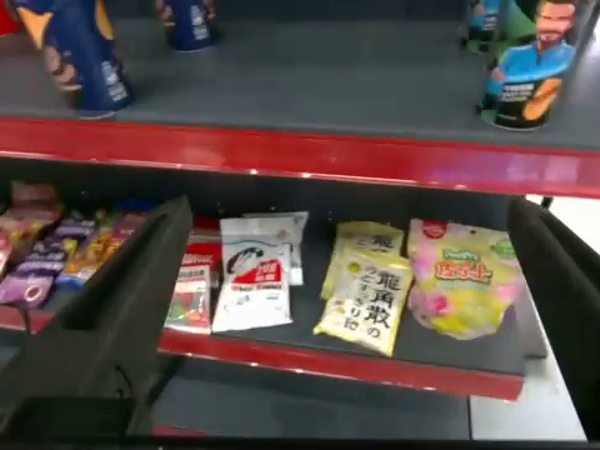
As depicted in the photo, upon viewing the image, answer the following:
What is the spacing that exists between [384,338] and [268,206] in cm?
37.2

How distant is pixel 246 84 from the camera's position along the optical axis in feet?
1.456

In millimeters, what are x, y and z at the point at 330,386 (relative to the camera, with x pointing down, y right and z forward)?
(406, 78, 1028)

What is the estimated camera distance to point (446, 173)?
351 millimetres

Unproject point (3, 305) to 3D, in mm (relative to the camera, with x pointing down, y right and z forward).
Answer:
(150, -550, 787)

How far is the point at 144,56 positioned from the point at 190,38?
0.212 feet

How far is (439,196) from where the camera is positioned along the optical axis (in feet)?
2.552

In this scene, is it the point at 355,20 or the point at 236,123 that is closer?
the point at 236,123

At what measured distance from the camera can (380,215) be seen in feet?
2.737

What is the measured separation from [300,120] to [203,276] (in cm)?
44.6

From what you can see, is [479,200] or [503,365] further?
[479,200]

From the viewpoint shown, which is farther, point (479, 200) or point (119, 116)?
point (479, 200)

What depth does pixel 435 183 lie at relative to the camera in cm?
35.7

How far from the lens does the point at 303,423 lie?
98.5 cm

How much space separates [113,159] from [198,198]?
0.481 metres

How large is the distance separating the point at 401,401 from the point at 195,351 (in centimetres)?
55.3

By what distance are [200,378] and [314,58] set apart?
2.880 ft

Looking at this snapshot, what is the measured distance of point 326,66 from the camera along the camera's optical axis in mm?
465

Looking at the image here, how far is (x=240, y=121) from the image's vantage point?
0.380 meters

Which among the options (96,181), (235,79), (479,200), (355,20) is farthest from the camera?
(96,181)

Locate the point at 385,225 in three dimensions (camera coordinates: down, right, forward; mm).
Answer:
(2, 175, 833)

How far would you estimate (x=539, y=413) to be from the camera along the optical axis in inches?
42.98

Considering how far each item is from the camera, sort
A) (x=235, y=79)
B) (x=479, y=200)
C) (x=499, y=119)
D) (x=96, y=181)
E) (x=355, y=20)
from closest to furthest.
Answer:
(x=499, y=119), (x=235, y=79), (x=355, y=20), (x=479, y=200), (x=96, y=181)
